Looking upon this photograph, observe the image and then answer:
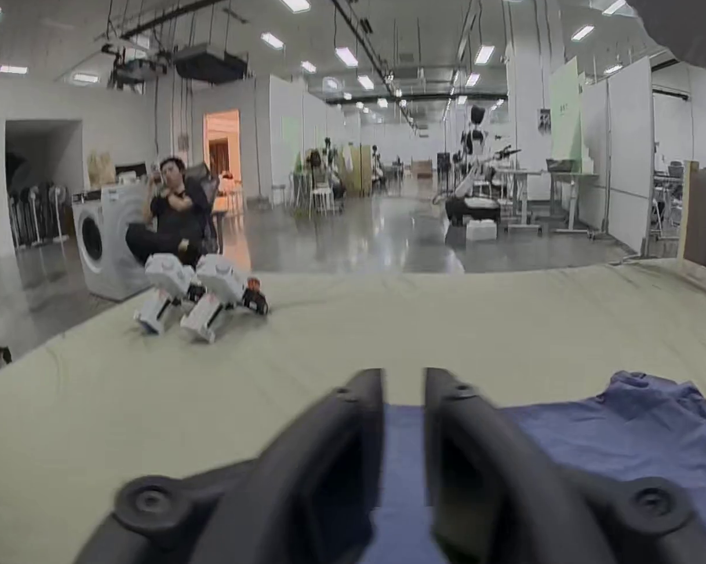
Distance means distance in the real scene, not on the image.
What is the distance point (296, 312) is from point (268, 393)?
325mm

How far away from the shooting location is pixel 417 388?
20.56 inches

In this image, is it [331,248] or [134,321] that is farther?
[331,248]

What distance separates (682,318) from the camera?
19.95 inches

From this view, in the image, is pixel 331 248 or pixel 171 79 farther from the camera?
pixel 171 79

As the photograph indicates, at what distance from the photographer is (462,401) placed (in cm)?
8.3

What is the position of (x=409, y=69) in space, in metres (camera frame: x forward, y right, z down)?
(6.517, 1.211, -4.961)

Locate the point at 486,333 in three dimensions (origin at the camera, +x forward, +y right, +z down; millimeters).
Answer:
(660, 280, 116)

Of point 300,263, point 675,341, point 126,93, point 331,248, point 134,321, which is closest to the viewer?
point 675,341

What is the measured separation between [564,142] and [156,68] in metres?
7.857

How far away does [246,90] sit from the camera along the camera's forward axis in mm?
6119

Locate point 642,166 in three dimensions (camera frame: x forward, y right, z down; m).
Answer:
(1.910, 2.438, -0.898)

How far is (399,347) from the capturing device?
2.137 feet

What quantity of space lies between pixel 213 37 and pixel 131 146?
2877 mm

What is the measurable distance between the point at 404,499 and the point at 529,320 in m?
0.520

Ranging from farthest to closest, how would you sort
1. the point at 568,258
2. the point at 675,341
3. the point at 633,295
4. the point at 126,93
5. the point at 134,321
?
1. the point at 126,93
2. the point at 568,258
3. the point at 134,321
4. the point at 633,295
5. the point at 675,341

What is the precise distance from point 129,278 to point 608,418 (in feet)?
8.922

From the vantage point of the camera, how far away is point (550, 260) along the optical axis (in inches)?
97.74

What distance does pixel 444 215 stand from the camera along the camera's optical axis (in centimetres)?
472.6

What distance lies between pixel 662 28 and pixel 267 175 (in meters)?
6.804

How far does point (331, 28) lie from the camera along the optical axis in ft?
18.341

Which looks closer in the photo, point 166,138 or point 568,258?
point 568,258

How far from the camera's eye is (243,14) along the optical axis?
509.6 cm
